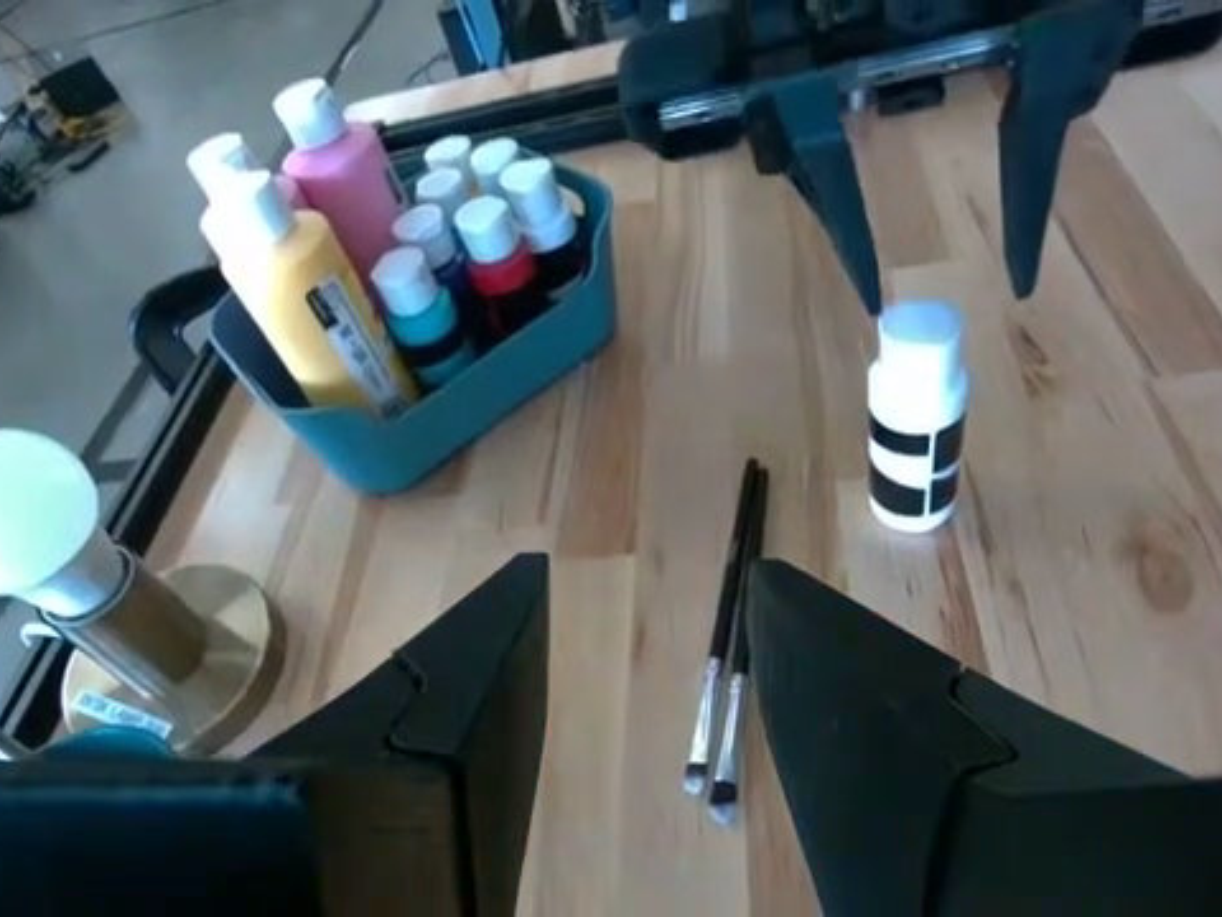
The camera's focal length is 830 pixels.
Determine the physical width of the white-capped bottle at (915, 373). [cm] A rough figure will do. ~3 centimetres
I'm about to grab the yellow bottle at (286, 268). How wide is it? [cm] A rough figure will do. ~5 centimetres
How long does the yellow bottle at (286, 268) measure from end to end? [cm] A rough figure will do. ~11 centimetres
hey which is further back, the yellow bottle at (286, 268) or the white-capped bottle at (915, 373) the yellow bottle
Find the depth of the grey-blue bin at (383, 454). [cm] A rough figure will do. ~40 centimetres
